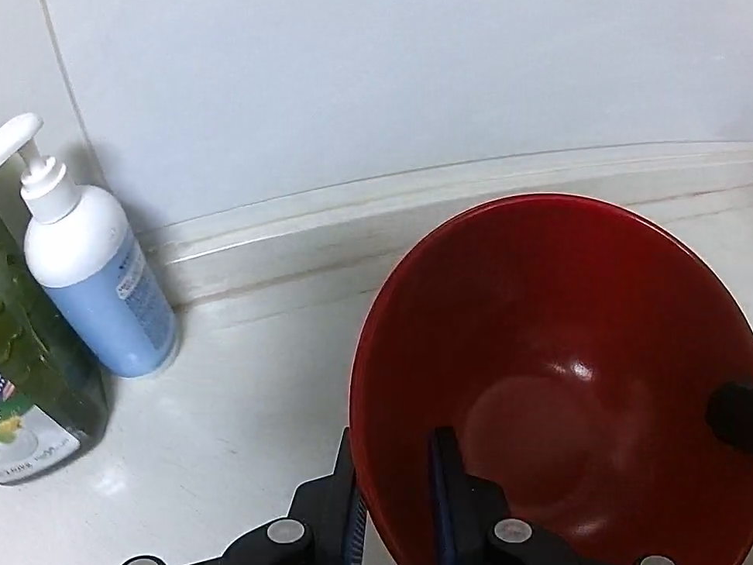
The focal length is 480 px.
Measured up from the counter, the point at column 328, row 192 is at 5.8 cm.
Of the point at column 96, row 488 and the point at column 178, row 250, the point at column 178, row 250 is higher.
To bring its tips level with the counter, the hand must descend 13.7 cm.
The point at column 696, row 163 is 4.4 cm above the counter.
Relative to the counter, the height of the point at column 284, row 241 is 3.5 cm.
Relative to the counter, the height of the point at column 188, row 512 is 0.0 cm.
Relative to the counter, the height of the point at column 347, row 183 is 6.2 cm.
